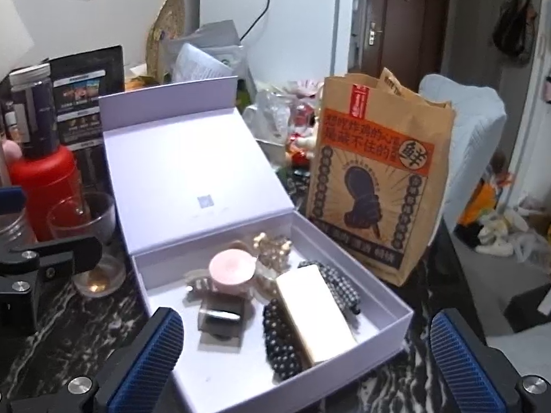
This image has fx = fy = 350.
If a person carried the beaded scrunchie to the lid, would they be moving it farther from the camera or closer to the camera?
farther

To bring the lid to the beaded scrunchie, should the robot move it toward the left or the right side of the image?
right

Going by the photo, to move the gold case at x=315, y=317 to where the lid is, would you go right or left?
left

